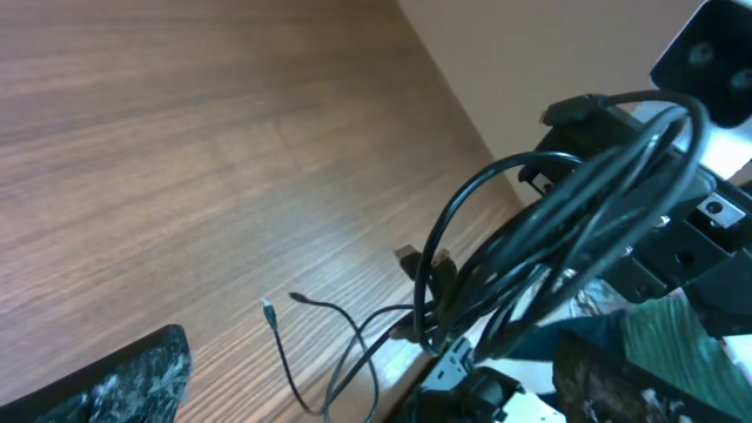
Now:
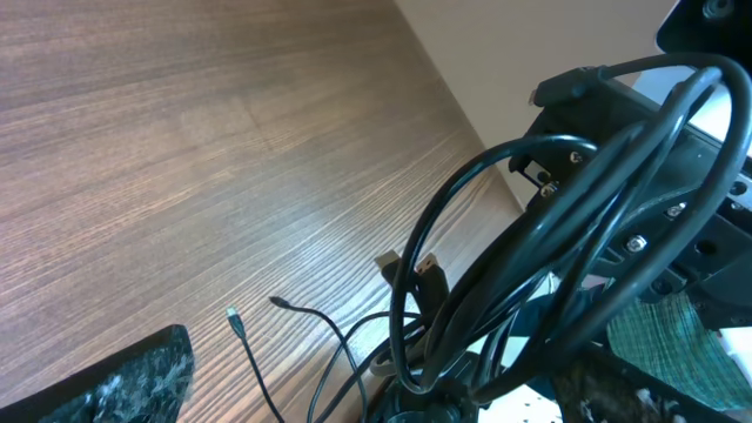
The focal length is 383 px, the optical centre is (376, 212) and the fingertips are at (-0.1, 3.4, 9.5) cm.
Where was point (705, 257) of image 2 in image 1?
[684, 266]
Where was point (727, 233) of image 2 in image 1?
[703, 245]
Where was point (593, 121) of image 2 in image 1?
[594, 142]
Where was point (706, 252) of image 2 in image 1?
[685, 261]
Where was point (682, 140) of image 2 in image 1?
[665, 163]
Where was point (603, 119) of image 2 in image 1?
[603, 140]
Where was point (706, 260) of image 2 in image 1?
[685, 268]
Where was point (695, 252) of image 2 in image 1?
[675, 261]
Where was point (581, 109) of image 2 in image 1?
[584, 131]
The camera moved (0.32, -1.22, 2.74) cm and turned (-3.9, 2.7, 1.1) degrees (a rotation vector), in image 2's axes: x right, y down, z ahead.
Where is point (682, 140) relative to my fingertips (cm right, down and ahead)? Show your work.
Same point in image 1: (665, 163)
Lens distortion: small
With the camera's turn undone = (665, 163) rotated by (3.9, -2.7, -1.1) degrees = (639, 133)
Parallax in x = 639 - 682 = -43 px
Pixels from centre = 639 - 376 = 263 px
Depth = (focal length × move right - pixels from centre × move ahead) / parallax = (383 × 0.32 - 263 × 2.74) / (-43) = (122.56 - 720.62) / (-43) = -598.06 / (-43) = 13.9 cm
Right of the camera ≈ 11.3 cm
Down from the camera ≈ -2.7 cm
Offset = (right, down, depth) - fingertips = (11.3, -2.7, 13.9) - (-0.1, 3.4, 9.5) = (11.4, -6.1, 4.4) cm
Between the fingers? no
